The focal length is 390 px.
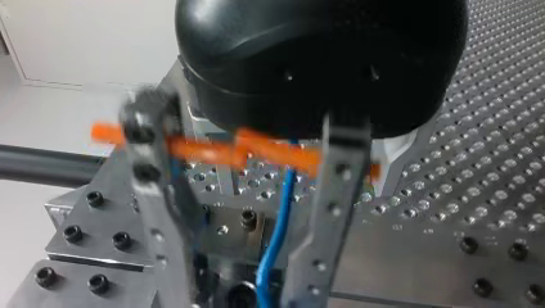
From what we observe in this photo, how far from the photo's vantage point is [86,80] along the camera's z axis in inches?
63.06

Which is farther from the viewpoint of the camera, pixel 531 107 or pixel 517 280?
pixel 531 107

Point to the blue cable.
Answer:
(280,225)

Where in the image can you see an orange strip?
(212, 149)

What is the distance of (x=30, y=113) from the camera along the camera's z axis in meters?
1.49

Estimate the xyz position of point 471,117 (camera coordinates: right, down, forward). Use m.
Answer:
(0.182, -0.042, 0.366)

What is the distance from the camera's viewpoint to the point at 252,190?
27.6cm

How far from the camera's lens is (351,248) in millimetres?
243

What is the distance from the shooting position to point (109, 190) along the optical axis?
26.8 centimetres

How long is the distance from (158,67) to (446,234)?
1461 mm

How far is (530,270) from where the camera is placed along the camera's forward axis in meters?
0.24

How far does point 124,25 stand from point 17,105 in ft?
1.76

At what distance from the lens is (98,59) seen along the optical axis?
5.036 ft

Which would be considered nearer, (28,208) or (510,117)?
(510,117)

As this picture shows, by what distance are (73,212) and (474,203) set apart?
0.27m

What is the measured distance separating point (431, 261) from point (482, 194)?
0.270ft

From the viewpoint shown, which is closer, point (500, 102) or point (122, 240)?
point (122, 240)

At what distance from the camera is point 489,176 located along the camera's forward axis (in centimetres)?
30.7

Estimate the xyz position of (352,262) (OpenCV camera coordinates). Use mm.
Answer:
(46, 60, 235)
